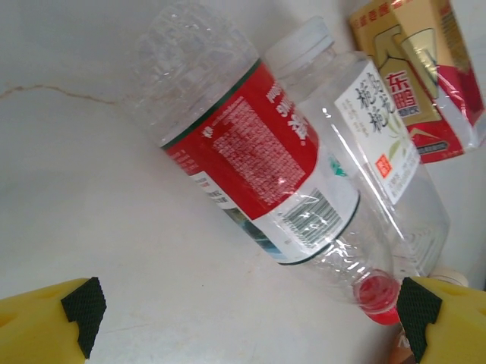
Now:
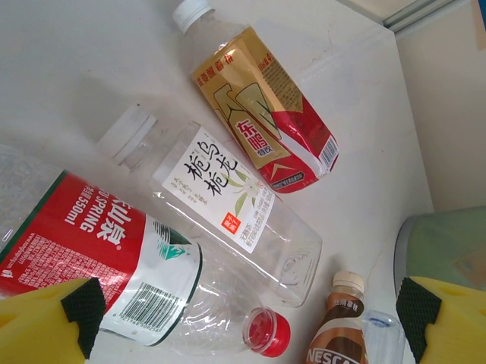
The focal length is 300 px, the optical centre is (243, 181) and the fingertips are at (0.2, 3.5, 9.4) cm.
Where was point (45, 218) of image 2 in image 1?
[250, 89]
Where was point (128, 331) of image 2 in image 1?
[283, 238]
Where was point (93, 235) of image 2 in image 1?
[285, 121]
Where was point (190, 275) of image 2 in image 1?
[351, 200]
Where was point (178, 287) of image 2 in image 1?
[341, 207]
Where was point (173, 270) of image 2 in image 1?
[339, 188]
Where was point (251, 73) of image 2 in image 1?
[430, 16]
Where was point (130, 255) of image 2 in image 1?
[309, 156]
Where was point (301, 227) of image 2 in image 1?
[432, 201]
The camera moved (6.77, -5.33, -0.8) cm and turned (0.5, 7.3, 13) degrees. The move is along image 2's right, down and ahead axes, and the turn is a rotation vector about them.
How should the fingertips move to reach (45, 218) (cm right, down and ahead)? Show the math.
Match in image 1: (250, 89)
Lens distortion: small
Corrected for the turn = (250, 89) rotated by (-0.5, -7.3, -13) degrees = (191, 96)
Disparity in x = 191 - 45 = 146 px
Pixels from centre = 191 - 243 = -52 px
Depth = (focal length * move right - pixels from centre * move ahead) / disparity = (300 * 6.77 - (-52) * (-0.8)) / 146 = (2031 - 41.6) / 146 = 1989.4 / 146 = 13.6 cm
Right of the camera = (x - centre x) * depth / focal length = (45 - 243) * 13.6 / 300 = -9.0 cm
Down from the camera = (y - centre y) * depth / focal length = (218 - 181) * 13.6 / 300 = 1.7 cm
Offset = (right, down, depth) - fingertips = (-9.0, 1.7, 13.6) - (0.2, 3.5, 9.4) = (-9.2, -1.8, 4.2) cm
Between the fingers? no
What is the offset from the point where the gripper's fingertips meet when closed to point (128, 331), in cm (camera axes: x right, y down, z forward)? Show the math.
Match in image 1: (283, 238)
Lens distortion: small
Corrected for the turn = (283, 238) rotated by (-0.5, -7.3, -13) degrees = (257, 234)
Disparity in x = 257 - 128 = 129 px
Pixels from centre = 257 - 243 = 14 px
Depth = (focal length * move right - pixels from centre * move ahead) / disparity = (300 * 6.77 - 14 * (-0.8)) / 129 = (2031 - (-11.2)) / 129 = 2042.2 / 129 = 15.8 cm
Right of the camera = (x - centre x) * depth / focal length = (128 - 243) * 15.8 / 300 = -6.1 cm
Down from the camera = (y - centre y) * depth / focal length = (331 - 181) * 15.8 / 300 = 7.9 cm
Offset = (right, down, depth) - fingertips = (-6.1, 7.9, 15.8) - (0.2, 3.5, 9.4) = (-6.3, 4.4, 6.4) cm
Between the fingers? no
